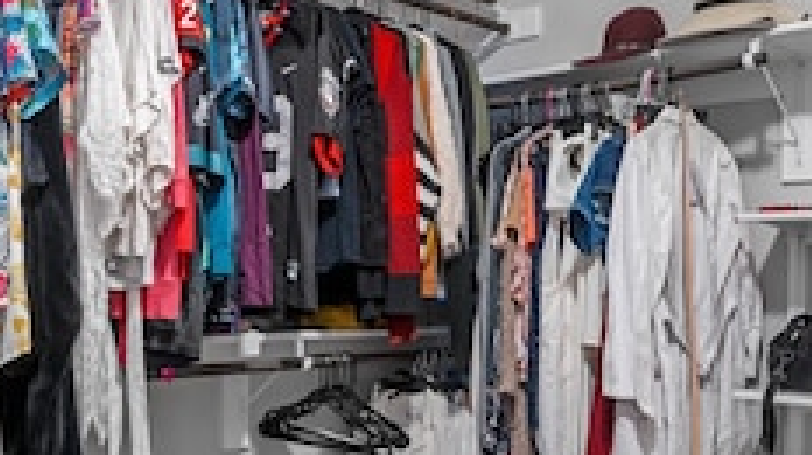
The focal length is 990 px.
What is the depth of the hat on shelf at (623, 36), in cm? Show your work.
Opposite edges: (589, 58), (666, 36)
Physical size ≈ 22.4 cm
Apparent size = √((666 - 589)² + (58 - 36)²) = 80 px
Distance = focal length × physical size / apparent size = 990 × 22.4 / 80 = 277.2 cm
